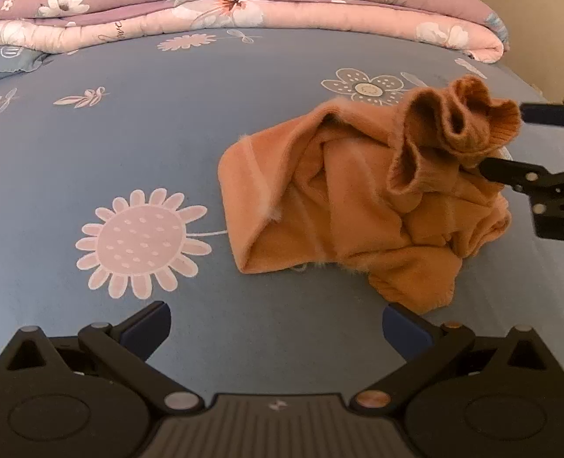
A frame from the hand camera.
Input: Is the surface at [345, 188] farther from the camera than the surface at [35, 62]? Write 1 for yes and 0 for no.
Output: 0
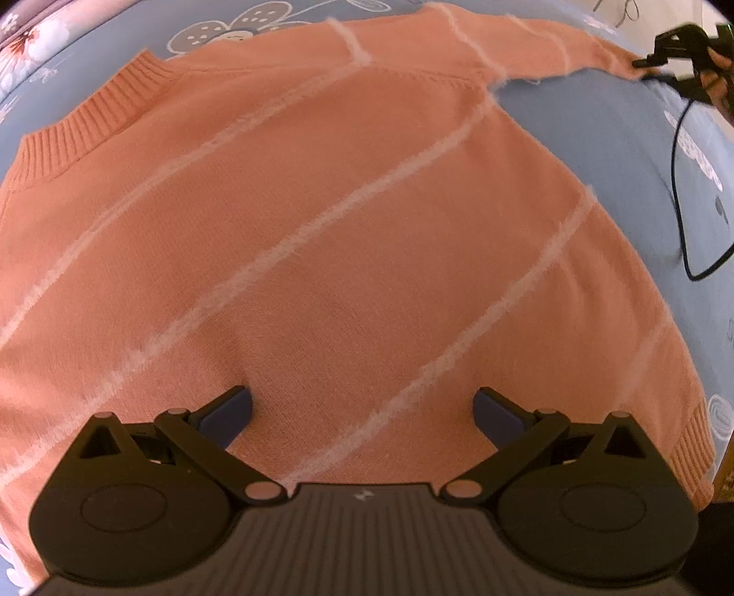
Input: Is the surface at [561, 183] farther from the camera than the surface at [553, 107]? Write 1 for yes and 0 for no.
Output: 0
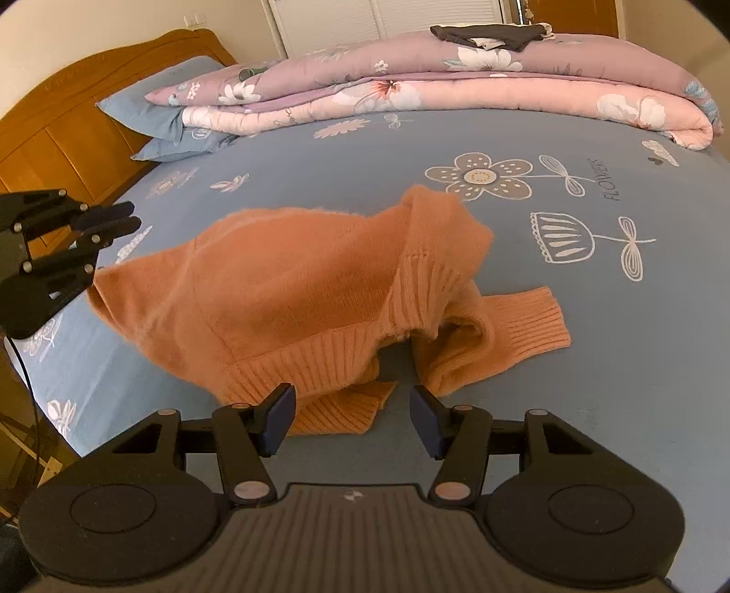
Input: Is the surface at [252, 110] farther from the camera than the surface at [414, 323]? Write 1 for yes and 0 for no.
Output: 1
